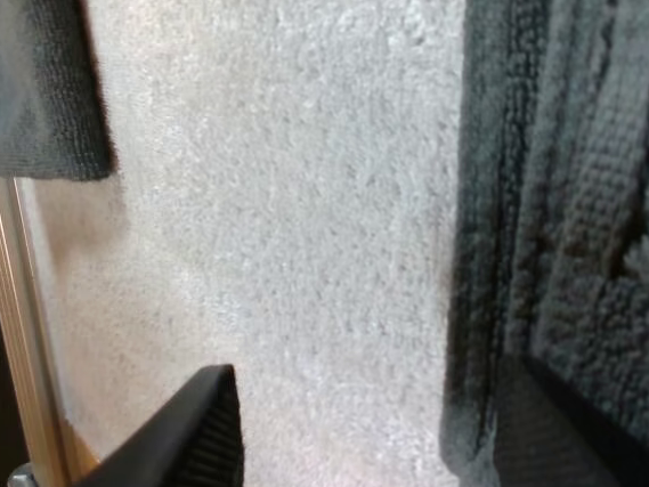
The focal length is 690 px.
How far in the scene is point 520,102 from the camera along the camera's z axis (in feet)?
0.36

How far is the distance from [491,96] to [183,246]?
0.15m

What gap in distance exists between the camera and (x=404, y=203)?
5.70 inches

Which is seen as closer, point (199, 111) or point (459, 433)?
point (459, 433)

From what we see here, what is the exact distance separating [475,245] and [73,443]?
41.8 cm

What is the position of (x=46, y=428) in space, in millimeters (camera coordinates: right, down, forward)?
(-200, 133, 504)

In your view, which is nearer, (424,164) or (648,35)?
(648,35)

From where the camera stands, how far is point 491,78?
11.6 cm

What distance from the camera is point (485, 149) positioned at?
0.393 feet

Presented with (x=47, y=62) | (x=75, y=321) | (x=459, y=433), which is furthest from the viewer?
(x=75, y=321)

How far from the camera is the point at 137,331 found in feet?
1.00

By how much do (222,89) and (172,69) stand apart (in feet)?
0.10

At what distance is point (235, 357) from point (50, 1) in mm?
160

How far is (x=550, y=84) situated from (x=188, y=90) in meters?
0.13

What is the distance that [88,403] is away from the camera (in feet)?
1.34

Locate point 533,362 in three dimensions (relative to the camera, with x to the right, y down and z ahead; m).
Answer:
(0.034, 0.019, 0.113)

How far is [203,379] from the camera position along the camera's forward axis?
111mm

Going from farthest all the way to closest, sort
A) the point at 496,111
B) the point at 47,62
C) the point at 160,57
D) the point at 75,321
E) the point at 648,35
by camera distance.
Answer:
the point at 75,321, the point at 47,62, the point at 160,57, the point at 496,111, the point at 648,35

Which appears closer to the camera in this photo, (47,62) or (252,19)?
(252,19)

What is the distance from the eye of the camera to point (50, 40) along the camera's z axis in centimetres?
27.9

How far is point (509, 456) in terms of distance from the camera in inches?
4.56

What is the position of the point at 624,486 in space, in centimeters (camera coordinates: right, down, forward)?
(3.3, 2.7, 7.7)
